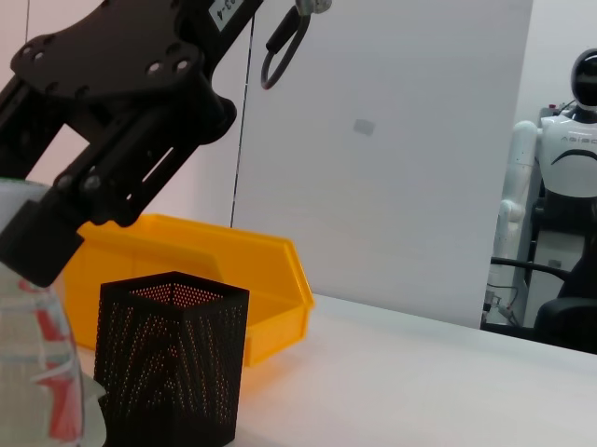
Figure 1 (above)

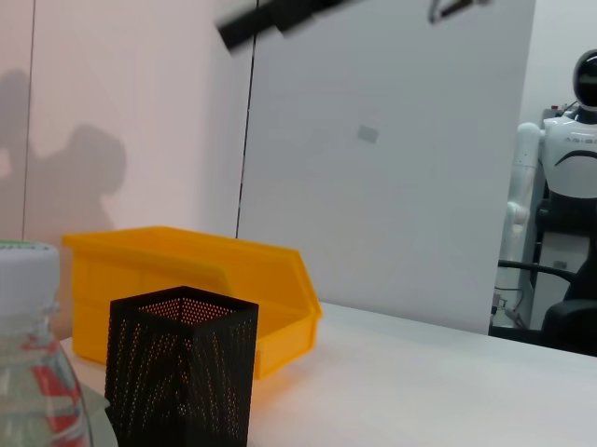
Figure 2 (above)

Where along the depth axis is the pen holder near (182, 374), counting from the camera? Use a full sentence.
The depth of the pen holder near (182, 374) is 0.340 meters.
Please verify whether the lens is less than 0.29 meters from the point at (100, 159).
no
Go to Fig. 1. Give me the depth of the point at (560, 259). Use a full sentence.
Looking through the camera, the point at (560, 259) is about 2.330 meters away.
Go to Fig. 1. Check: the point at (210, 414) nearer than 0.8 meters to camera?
yes
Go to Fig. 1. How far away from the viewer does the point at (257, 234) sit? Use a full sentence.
The camera is separated from the point at (257, 234) by 0.585 meters.
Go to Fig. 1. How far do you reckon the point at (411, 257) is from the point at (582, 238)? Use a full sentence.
The point at (411, 257) and the point at (582, 238) sit about 1.761 meters from each other.
